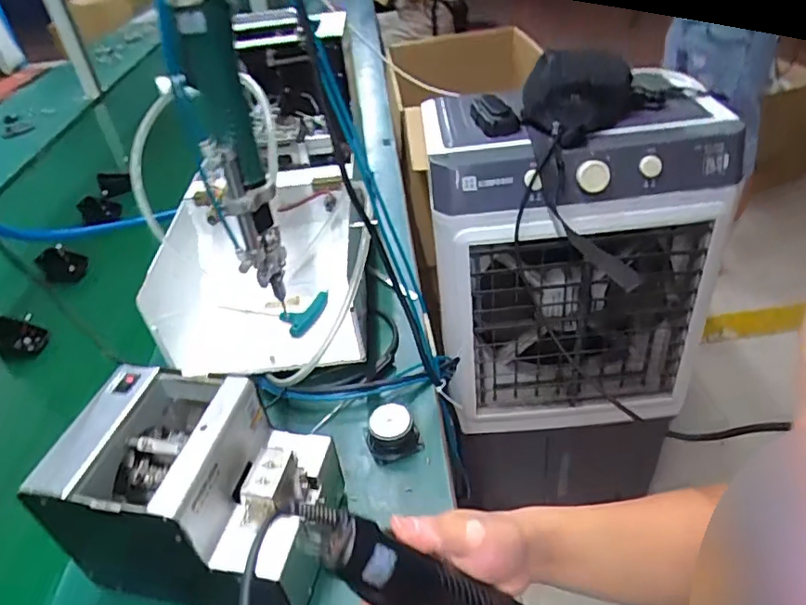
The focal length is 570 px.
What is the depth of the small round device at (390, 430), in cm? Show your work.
Opposite edges: (394, 402), (394, 462)
Physical size ≈ 6.0 cm
Size in the image = 462 - 402 = 60 px
Distance = focal length · physical size / size in the image = 570 · 6.0 / 60 = 57.0 cm
